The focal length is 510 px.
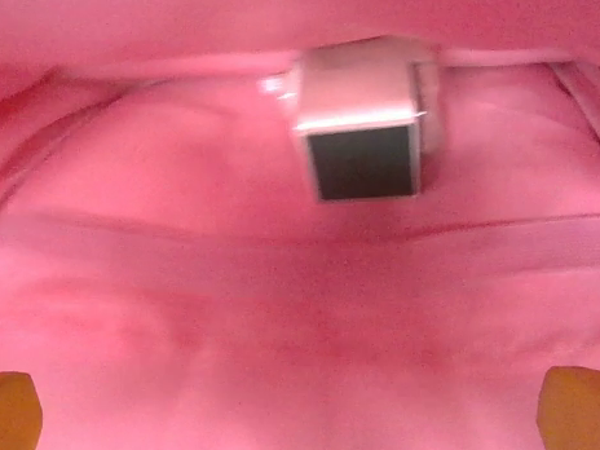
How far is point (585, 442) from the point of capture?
0.083 meters

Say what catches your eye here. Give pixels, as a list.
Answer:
- small white-framed cube (361,135)

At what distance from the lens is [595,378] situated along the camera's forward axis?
8.6 centimetres

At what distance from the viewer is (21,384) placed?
88 millimetres

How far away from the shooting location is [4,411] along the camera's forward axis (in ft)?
0.271

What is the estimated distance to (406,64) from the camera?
0.220 metres
